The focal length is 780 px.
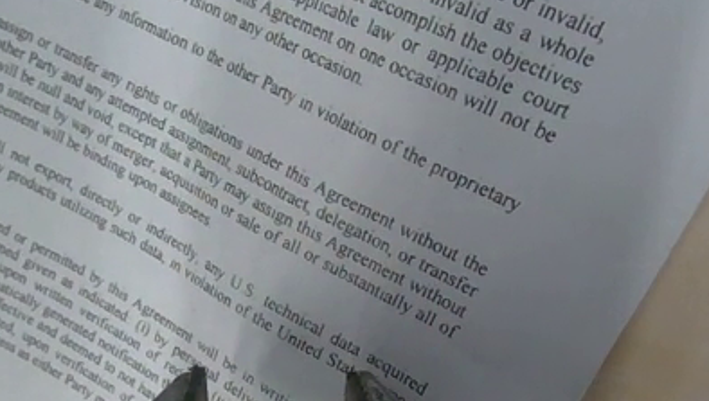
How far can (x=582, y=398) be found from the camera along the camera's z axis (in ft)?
0.43

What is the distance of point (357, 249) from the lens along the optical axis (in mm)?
146

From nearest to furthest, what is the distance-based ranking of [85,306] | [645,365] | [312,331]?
[645,365], [312,331], [85,306]

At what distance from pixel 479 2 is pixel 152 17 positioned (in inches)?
2.64

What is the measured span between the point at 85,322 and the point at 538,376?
10.1 centimetres

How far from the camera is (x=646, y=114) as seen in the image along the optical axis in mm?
126

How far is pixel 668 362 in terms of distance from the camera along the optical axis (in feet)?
0.42

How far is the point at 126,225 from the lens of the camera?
0.546 feet

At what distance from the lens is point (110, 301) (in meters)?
0.17

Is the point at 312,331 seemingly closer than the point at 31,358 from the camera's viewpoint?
Yes

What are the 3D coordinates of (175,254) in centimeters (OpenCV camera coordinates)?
(-3.8, 1.1, 16.2)

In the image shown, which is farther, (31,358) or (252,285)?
(31,358)

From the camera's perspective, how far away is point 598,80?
12.9 cm

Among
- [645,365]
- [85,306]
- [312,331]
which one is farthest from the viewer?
[85,306]

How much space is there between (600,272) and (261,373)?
6.9 centimetres

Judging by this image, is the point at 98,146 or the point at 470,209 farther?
the point at 98,146

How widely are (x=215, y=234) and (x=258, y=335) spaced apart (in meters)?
0.02

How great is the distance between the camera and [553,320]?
134 mm

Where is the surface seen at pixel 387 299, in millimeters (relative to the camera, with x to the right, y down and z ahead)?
(6, 19, 145)

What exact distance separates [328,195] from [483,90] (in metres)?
0.03

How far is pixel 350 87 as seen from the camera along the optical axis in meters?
0.14

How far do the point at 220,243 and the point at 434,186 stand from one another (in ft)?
0.15

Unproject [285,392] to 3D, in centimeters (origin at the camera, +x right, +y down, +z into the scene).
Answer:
(-1.4, 3.9, 15.4)
